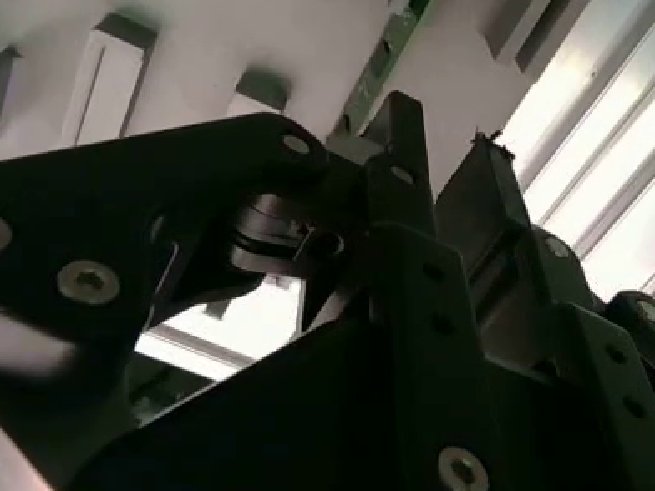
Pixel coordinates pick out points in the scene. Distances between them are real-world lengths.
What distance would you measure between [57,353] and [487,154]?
10.2cm

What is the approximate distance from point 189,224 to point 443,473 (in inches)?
1.95

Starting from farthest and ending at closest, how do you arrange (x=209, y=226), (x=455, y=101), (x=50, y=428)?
1. (x=455, y=101)
2. (x=209, y=226)
3. (x=50, y=428)

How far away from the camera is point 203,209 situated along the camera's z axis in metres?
0.094

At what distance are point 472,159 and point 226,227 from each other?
66mm

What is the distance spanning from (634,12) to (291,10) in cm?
11.5

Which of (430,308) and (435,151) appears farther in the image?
(435,151)

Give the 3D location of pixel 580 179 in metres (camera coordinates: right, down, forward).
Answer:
(0.098, -0.025, 0.248)

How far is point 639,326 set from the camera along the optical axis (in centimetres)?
11.0

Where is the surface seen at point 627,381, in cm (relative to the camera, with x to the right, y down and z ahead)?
(3.9, 1.8, 8.5)

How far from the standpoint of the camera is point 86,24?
21.8cm

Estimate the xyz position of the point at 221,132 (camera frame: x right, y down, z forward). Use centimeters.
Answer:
(-1.6, -1.8, 10.4)

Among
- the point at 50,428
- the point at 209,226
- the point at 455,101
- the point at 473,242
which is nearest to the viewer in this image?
the point at 50,428

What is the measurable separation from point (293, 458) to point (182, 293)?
40 millimetres

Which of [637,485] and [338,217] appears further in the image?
[338,217]

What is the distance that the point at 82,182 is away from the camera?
0.277 ft

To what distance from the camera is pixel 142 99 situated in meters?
0.231

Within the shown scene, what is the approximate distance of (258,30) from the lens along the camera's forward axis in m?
0.214

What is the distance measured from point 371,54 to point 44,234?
159mm

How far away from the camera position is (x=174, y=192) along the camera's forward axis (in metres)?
0.089

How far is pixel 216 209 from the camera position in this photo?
0.321 feet

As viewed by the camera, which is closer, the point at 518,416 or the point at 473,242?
the point at 518,416

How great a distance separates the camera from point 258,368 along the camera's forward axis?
0.077 m
